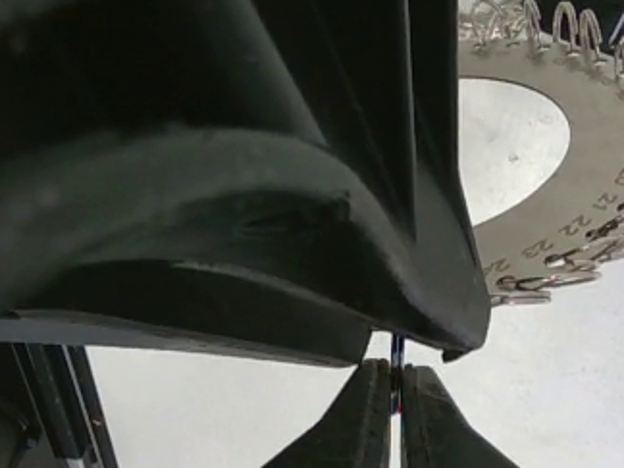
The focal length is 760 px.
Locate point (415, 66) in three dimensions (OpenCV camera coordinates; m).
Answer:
(0.015, -0.024, 0.112)

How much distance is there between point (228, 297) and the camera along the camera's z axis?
113mm

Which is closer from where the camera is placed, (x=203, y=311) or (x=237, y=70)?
(x=237, y=70)

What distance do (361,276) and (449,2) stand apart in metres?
0.044

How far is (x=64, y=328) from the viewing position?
0.094 meters

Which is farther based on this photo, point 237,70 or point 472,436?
point 472,436

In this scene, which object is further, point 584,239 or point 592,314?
point 592,314

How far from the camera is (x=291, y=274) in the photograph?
8.3 centimetres

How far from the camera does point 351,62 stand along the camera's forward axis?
9.4cm

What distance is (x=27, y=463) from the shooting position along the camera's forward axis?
46.2 centimetres

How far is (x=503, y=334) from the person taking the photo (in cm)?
36.2

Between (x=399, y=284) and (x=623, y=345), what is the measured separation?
30.3 centimetres

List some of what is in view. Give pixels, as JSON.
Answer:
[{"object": "keyring", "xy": [605, 185]}]

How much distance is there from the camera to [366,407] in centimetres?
11.0

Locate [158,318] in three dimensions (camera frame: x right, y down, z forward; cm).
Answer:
(-1.9, 1.1, 10.0)

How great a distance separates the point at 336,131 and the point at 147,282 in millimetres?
31

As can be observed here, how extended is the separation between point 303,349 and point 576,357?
10.84 inches

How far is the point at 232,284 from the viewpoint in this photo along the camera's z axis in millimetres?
114
